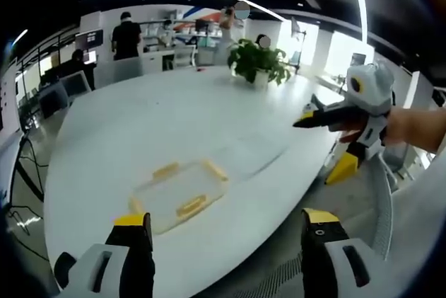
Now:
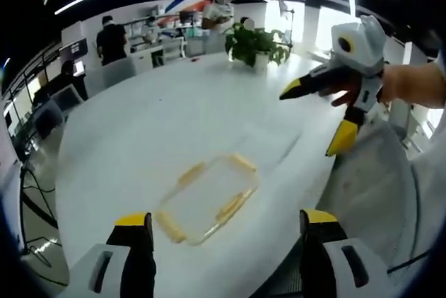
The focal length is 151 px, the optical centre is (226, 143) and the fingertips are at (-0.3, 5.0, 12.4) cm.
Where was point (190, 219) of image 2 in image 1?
[157, 210]
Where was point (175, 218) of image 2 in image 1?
[145, 206]
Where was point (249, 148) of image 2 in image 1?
[227, 158]
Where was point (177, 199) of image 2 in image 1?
[149, 190]
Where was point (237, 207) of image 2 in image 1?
[199, 208]
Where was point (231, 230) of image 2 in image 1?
[190, 227]
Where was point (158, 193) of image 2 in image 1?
[134, 183]
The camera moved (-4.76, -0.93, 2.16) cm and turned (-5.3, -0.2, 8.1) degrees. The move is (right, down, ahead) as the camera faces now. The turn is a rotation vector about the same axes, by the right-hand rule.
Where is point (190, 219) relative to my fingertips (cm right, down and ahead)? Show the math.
Same point in image 1: (157, 210)
Lens distortion: too large to triangulate
Depth by eye ≈ 22.4 cm
Right of the camera ≈ -6.1 cm
Down from the camera ≈ 12.7 cm
Offset = (right, down, depth) - fingertips = (-6.1, 12.7, 22.4) - (-0.3, 5.0, 12.4) = (-5.8, 7.7, 10.0) cm
Between the fingers? no
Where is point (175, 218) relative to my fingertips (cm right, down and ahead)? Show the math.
Same point in image 1: (145, 206)
Lens distortion: too large to triangulate
Depth by eye ≈ 22.3 cm
Right of the camera ≈ -8.7 cm
Down from the camera ≈ 12.8 cm
Offset = (right, down, depth) - fingertips = (-8.7, 12.8, 22.3) - (-0.3, 5.0, 12.4) = (-8.4, 7.8, 9.9) cm
Between the fingers? no
